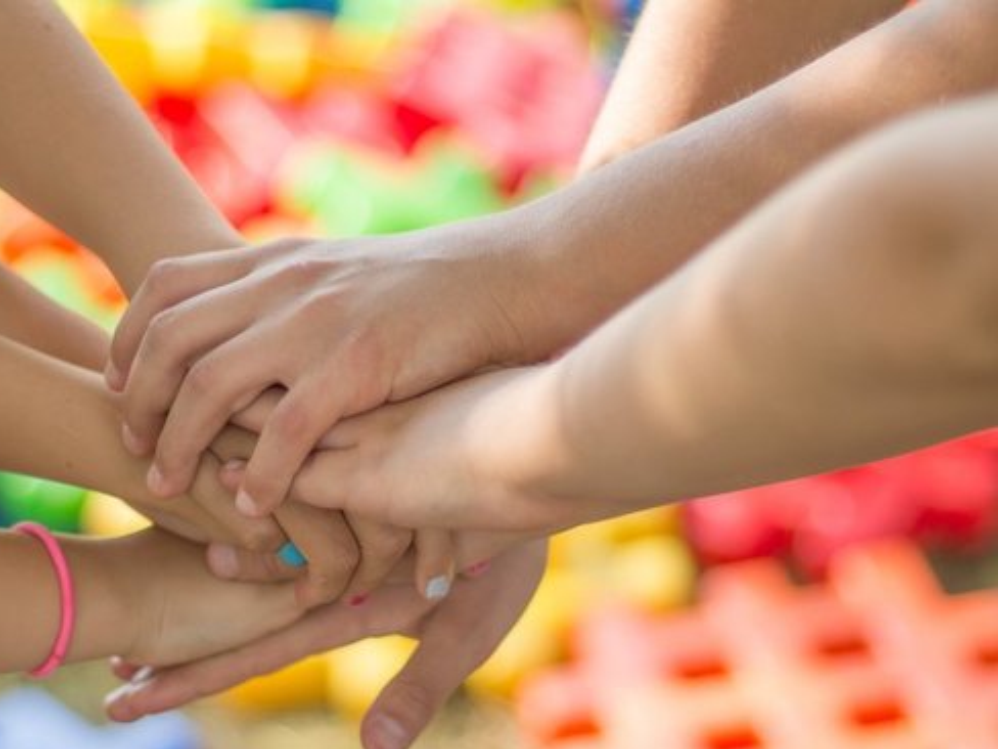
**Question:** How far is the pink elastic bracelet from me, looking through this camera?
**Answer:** Maybe 42.6 inches.

